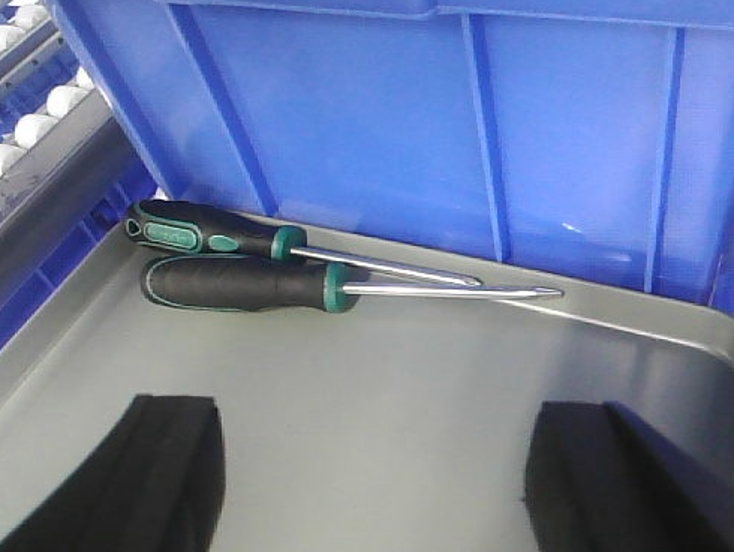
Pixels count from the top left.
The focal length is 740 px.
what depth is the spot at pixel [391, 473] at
The camera sees the spot at pixel [391, 473] at a depth of 30.2 cm.

